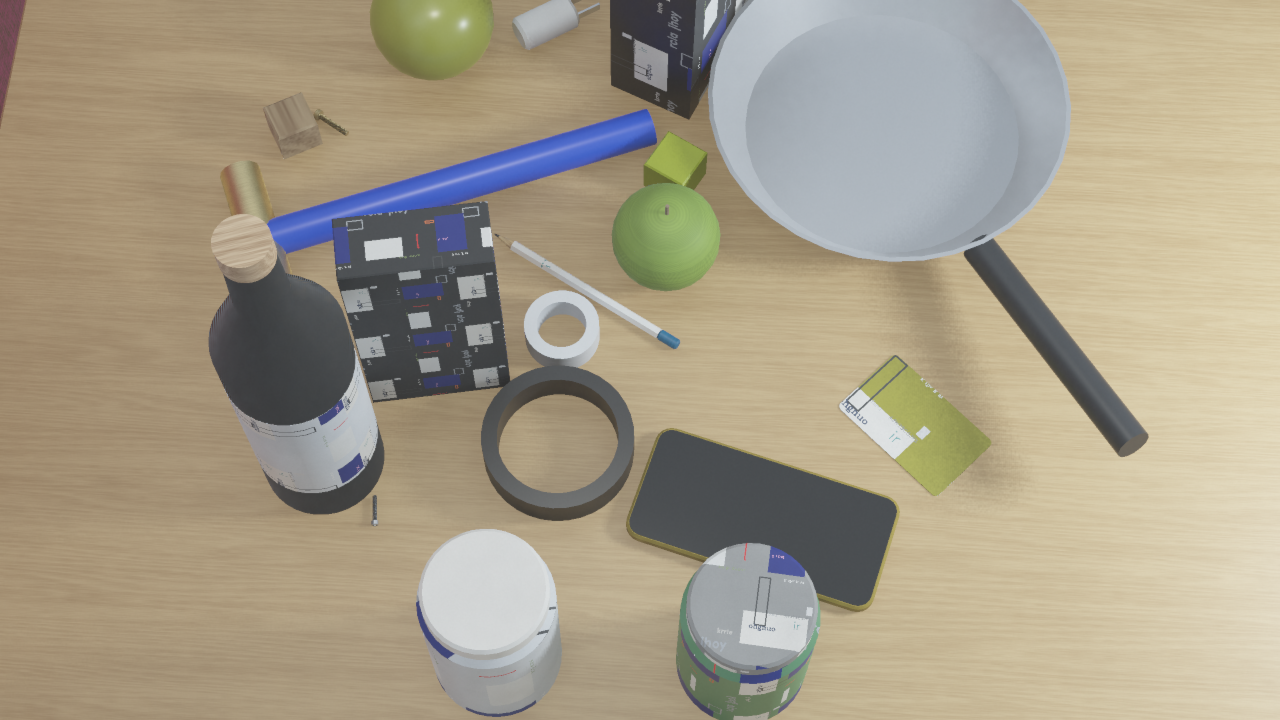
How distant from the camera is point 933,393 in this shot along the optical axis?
1.285 m

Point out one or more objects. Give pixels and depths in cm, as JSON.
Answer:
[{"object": "pencil", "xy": [591, 292], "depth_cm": 130.5}, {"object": "pan", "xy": [907, 143], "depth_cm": 135.5}]

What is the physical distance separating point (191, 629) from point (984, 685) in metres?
0.483

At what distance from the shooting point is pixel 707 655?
1.100 m

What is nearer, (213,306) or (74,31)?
(213,306)

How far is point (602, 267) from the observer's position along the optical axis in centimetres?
132.1

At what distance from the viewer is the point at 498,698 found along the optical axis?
1.153 metres

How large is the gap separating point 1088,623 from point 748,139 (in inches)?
15.46

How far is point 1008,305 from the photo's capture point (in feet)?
4.135

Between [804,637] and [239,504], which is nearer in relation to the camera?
[804,637]

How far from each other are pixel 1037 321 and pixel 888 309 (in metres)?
0.107

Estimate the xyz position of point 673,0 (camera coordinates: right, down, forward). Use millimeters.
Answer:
(21, -224, 1246)

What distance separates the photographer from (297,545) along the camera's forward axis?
4.073 feet

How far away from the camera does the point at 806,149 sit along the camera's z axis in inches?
53.27

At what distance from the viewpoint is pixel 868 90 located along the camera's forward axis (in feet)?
4.501

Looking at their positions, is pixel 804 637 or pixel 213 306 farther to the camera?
pixel 213 306

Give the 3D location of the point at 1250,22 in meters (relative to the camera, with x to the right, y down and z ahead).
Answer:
(0.428, -0.237, 1.401)

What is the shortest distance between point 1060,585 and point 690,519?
0.761 feet
